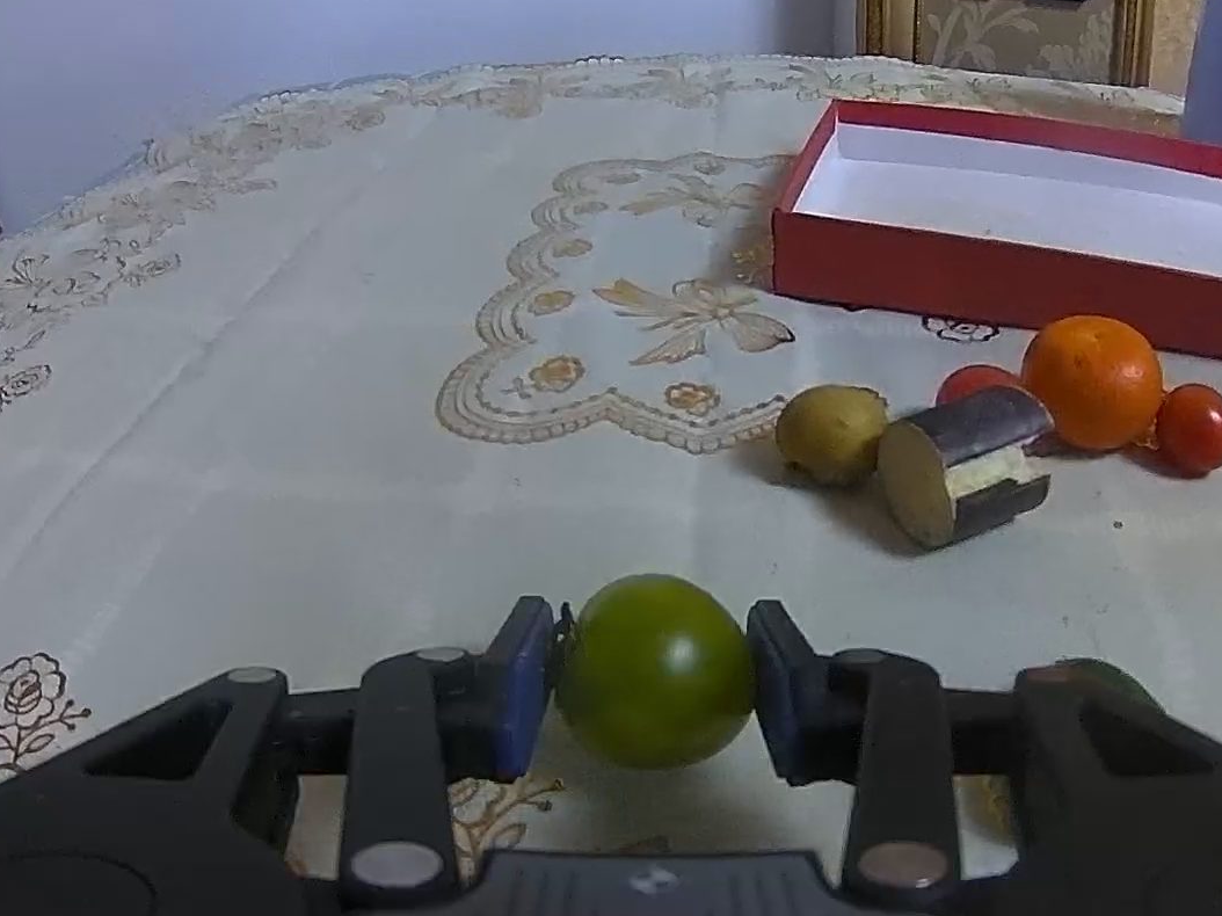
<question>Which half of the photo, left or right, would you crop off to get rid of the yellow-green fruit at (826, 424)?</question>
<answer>right</answer>
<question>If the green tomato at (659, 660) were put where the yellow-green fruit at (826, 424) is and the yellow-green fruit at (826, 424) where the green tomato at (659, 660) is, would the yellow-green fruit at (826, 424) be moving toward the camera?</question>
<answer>yes</answer>
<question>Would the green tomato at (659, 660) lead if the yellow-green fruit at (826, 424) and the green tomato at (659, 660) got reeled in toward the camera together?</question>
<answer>yes</answer>
